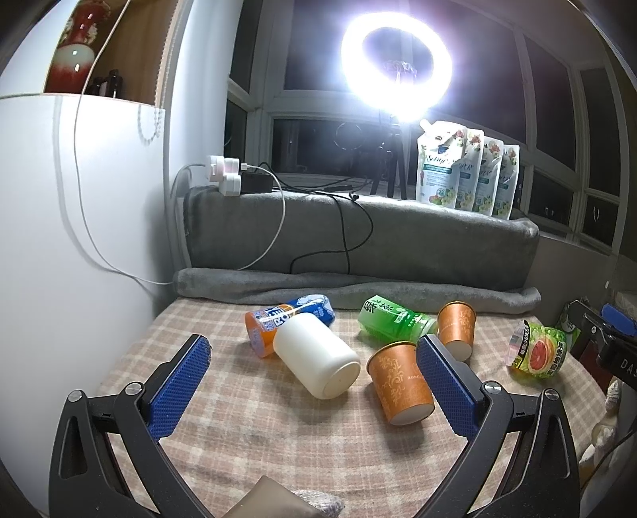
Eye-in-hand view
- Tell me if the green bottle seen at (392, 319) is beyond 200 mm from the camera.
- Yes
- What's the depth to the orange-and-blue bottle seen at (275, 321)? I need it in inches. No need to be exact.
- Approx. 12 in
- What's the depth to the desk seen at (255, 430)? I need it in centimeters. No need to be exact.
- Approx. 21 cm
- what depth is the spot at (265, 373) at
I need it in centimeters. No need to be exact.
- Approx. 30 cm
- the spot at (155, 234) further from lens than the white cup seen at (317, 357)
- Yes
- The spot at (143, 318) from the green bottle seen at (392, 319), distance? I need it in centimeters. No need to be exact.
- Approx. 46 cm
